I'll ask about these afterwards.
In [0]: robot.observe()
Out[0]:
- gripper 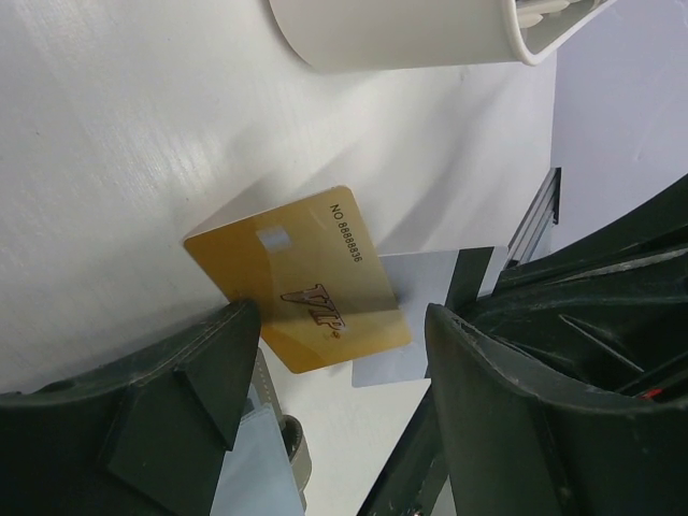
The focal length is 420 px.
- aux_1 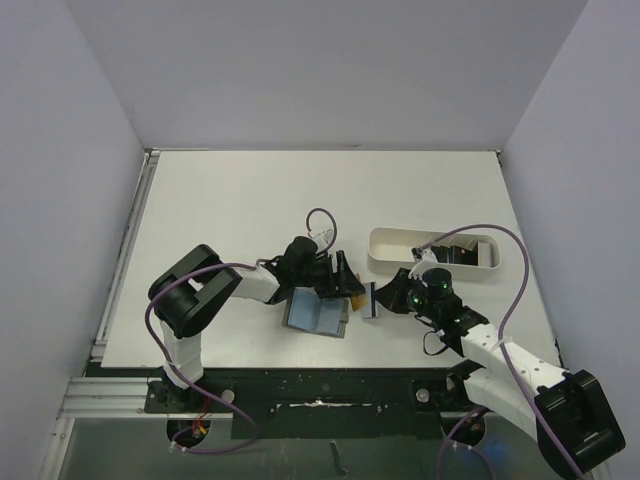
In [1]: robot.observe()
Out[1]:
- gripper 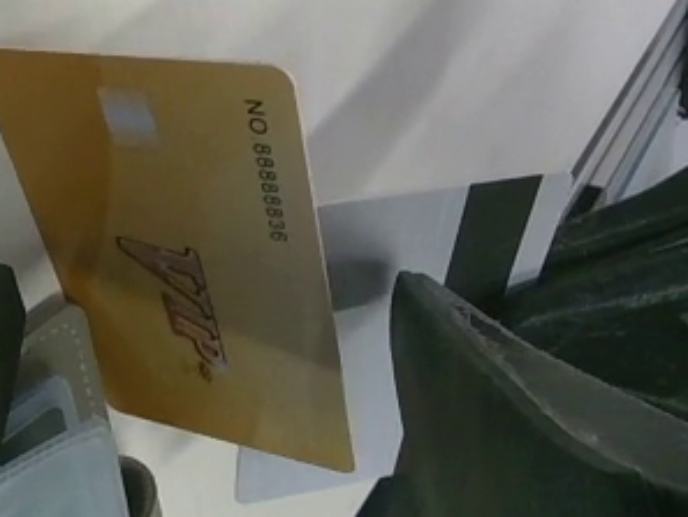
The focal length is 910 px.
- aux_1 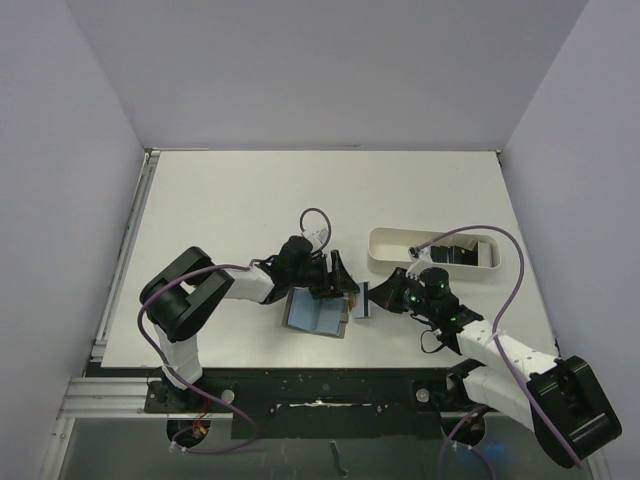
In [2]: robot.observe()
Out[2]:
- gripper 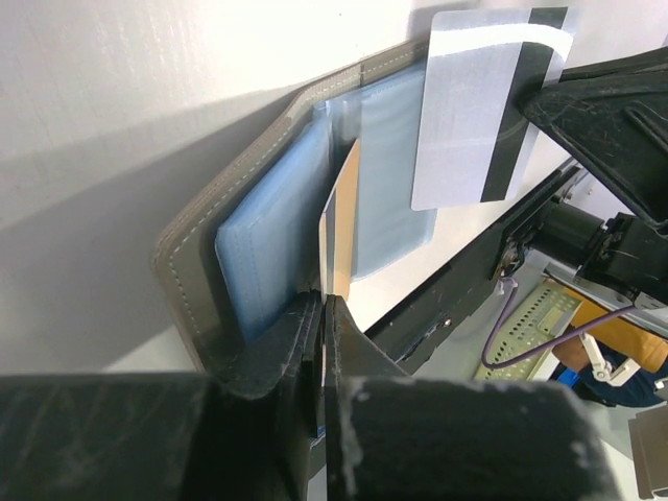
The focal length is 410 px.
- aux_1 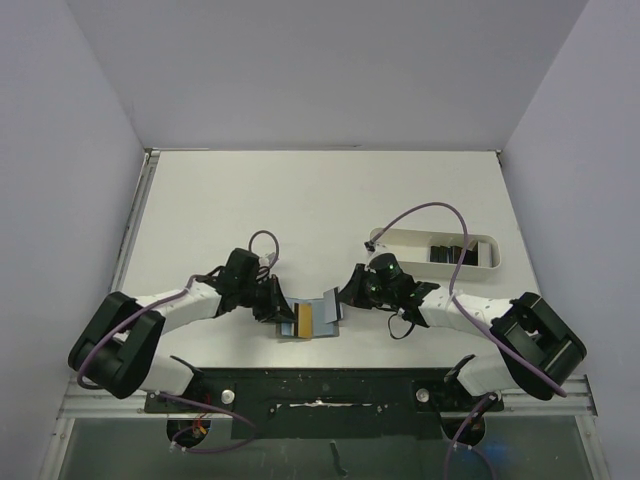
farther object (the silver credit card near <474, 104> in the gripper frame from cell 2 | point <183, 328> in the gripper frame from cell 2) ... The silver credit card near <474, 104> in the gripper frame from cell 2
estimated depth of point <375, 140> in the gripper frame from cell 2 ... 157 mm
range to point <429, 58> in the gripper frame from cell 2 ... 153 mm
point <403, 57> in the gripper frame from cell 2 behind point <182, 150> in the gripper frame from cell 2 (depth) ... 46 mm
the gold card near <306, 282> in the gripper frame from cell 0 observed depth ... 141 mm
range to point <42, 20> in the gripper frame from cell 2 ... 76 mm
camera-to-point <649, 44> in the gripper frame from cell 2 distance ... 470 mm
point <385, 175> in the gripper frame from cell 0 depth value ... 216 mm
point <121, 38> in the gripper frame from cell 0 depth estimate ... 102 mm
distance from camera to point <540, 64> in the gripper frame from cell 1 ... 380 mm
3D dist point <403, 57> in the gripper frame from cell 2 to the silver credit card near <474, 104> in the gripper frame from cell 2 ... 36 mm
